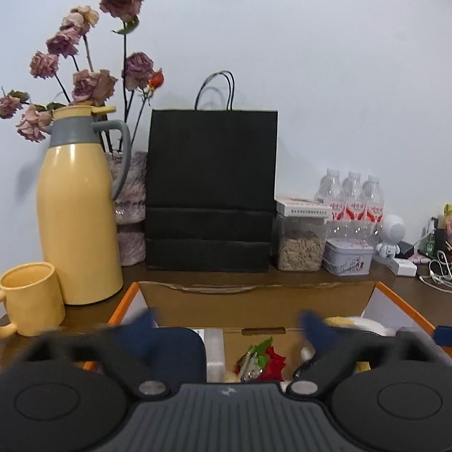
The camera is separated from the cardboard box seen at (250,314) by 32.0 cm.
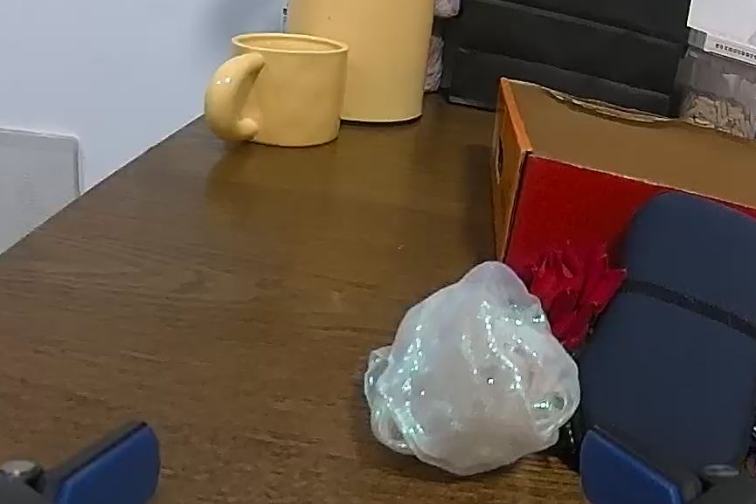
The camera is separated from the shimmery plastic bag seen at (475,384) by 18.3 cm.
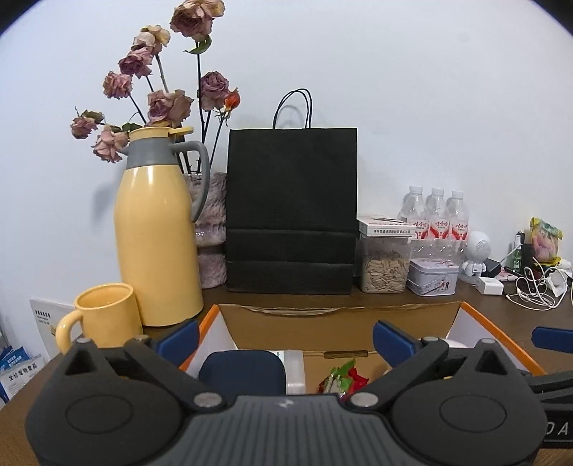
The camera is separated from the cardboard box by 31.7 cm.
